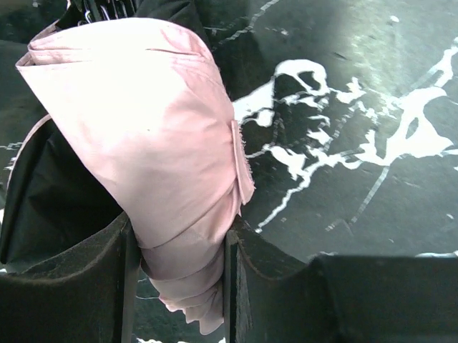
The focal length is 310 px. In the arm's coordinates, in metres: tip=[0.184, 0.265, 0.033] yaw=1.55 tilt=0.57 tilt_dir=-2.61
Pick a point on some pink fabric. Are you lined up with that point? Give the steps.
Pink fabric: pixel (122, 76)
Spot straight below the gripper: (181, 211)
Error right in the image ≈ -0.007 m
Error up in the image ≈ 0.065 m
Image right, in the arm's axes = (cos(yaw), sin(yaw)) = (cos(1.55), sin(1.55)) = (0.021, 1.000)
Image up, in the arm's axes = (-sin(yaw), cos(yaw)) = (-1.000, 0.021)
Move = error right × image right + error up × image up = -0.007 × (0.021, 1.000) + 0.065 × (-1.000, 0.021) = (-0.065, -0.006) m
Target = tip + move = (0.184, 0.265) + (-0.065, -0.006) = (0.119, 0.259) m
Distance to move = √((-0.065)² + (-0.006)²) = 0.065 m
Lined up (within 0.02 m)? 0.065 ≥ 0.02, so no
